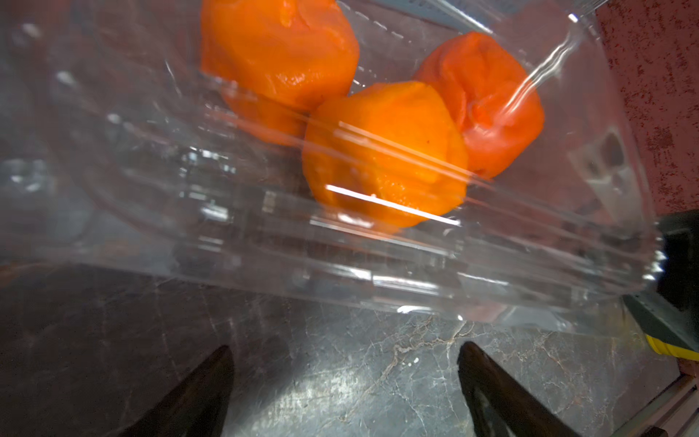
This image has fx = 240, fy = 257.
From the lens, the spot at pixel [391, 23] is about 21.1 centimeters away.
The distance between the lens and the spot at pixel [260, 362] is 12.4 centimeters.
The z-distance from the camera to the spot at pixel [278, 65] is 11.0 centimeters.
The camera is separated from the spot at pixel [259, 342] by 12.5 centimeters.
The distance from the camera to the spot at pixel [92, 104] is 11.0 centimeters.
Between the spot at pixel [246, 51] and the spot at pixel [481, 322], the one lying at greater depth is the spot at pixel [481, 322].
The straight-line distance between the spot at pixel [259, 342] and the spot at pixel [260, 362] is 0.9 centimeters.
